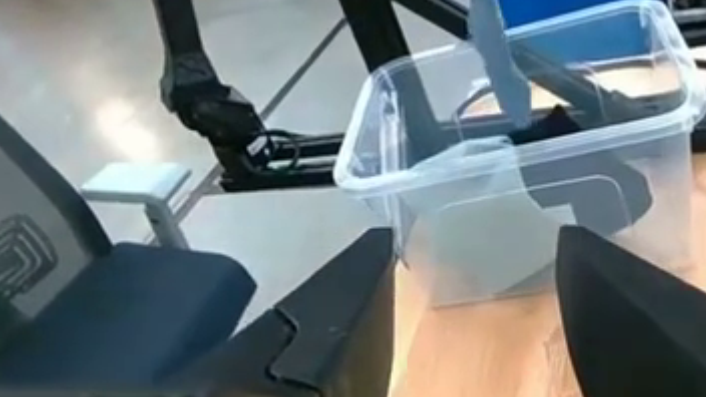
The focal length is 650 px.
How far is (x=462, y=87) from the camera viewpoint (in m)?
0.580

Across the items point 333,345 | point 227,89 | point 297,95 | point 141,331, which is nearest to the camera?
point 333,345

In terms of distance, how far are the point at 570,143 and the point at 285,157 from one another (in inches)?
18.69

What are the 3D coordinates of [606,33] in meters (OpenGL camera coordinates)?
(0.211, 0.137, -0.511)

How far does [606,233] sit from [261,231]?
1.918 metres

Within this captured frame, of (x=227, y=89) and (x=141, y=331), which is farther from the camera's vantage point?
(x=141, y=331)

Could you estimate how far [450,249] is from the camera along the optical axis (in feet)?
1.596

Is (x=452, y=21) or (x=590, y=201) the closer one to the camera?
(x=590, y=201)

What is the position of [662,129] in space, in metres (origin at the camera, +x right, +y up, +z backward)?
(0.184, 0.041, -0.365)

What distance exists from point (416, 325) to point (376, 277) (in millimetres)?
461

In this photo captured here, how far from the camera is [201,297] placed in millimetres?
1222

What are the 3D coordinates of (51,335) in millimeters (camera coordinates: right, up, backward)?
(-573, -259, -1316)

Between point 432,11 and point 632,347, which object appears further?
point 432,11

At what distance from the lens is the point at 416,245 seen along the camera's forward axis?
48.8cm

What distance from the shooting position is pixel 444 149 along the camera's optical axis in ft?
2.011

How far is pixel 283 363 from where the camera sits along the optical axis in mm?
64

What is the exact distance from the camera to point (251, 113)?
77.3 centimetres

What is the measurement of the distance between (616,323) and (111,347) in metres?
1.247

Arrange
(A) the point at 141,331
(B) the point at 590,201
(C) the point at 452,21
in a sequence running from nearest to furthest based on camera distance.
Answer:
(B) the point at 590,201 < (C) the point at 452,21 < (A) the point at 141,331

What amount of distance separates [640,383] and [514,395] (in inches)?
15.58

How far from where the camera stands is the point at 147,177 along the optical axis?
52.26 inches

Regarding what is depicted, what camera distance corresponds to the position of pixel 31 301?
1367 mm

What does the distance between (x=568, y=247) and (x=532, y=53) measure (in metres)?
0.474
